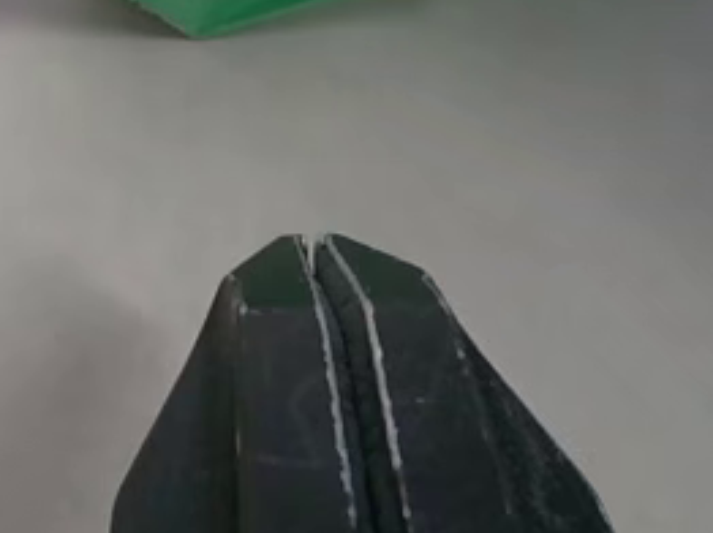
Seen from the camera, the point at column 140, row 314 lies at a depth of 0.137 m.
Seen from the camera, the point at column 404, row 85 lies at a depth of 0.175 m.
From the point at column 341, row 469 to the point at column 208, row 346 it is 0.017 m.
Looking through the camera, the point at column 259, row 55 is about 0.167 m away.
The distance between the camera and the point at column 341, row 469 comes out to 0.065 m.
As the crow flies, the point at column 102, row 324 to the point at column 259, row 55 is 0.055 m.
The camera depth at the point at column 102, row 324 is 0.134 m.
